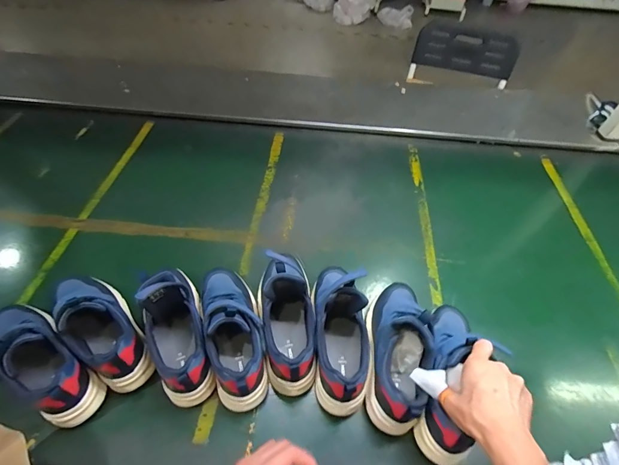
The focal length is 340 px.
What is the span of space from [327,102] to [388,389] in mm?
850

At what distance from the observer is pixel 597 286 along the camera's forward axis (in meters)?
0.643

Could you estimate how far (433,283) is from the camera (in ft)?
2.052

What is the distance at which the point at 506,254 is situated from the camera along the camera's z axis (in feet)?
2.306

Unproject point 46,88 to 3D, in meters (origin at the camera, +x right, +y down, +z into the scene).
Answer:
(-0.828, -0.453, 1.065)

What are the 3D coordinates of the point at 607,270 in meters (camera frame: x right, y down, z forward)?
(0.584, 0.075, 0.664)

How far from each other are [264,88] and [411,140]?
0.462 m

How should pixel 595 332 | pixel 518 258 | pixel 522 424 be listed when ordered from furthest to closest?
1. pixel 518 258
2. pixel 595 332
3. pixel 522 424

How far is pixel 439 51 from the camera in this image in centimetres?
134.6

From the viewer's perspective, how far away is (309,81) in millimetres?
1012

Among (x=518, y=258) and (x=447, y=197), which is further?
(x=447, y=197)

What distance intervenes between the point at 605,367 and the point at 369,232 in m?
0.441

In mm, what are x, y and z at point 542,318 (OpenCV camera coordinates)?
(430, 159, 625)

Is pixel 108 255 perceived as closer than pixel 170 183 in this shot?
Yes

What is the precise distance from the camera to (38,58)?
1045mm

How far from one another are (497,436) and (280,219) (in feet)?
1.616

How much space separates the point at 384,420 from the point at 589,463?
0.743 ft

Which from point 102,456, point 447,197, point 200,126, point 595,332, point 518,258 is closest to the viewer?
point 102,456

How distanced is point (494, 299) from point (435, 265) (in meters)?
0.134

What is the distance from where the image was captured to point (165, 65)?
45.82 inches

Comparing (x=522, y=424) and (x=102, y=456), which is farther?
(x=102, y=456)

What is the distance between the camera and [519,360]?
0.586 m

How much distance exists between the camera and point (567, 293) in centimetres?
64.4
